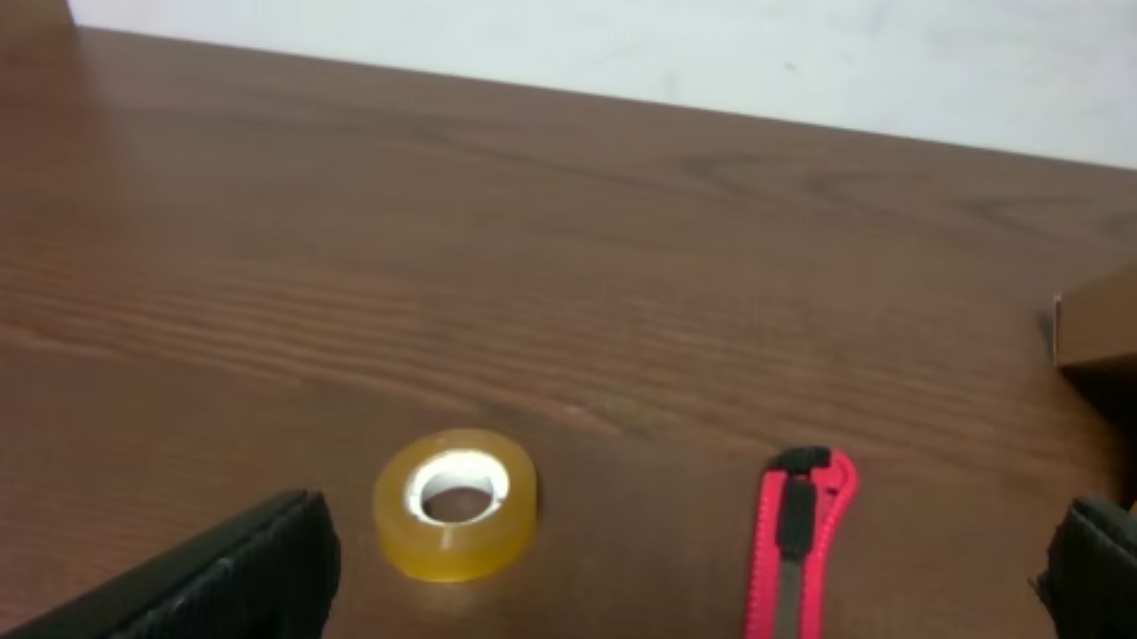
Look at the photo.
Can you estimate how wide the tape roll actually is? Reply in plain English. About 55 millimeters.
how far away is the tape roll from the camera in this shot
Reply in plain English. Somewhere near 289 millimeters.
